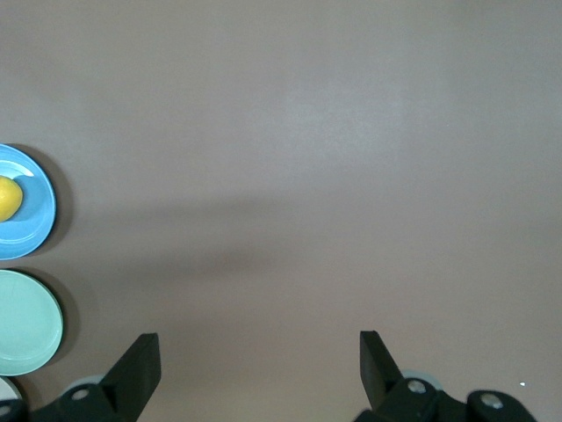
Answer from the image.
So how far away from us is the point at (104, 371) in this picture? Use a full sentence. Answer: The point at (104, 371) is at a depth of 635 millimeters.
Tell me how far into the scene the point at (137, 255) sits, measured from the camera. Use a full sentence. Answer: The distance from the camera to the point at (137, 255) is 604 millimeters.
Work out how far the point at (306, 70) is from the camera's viewpoint. Use a full sentence. Answer: From the lens, the point at (306, 70) is about 559 millimeters away.
Quick one: depth of the point at (379, 320)? Use a full sentence. Answer: The scene depth at the point at (379, 320) is 622 millimeters.
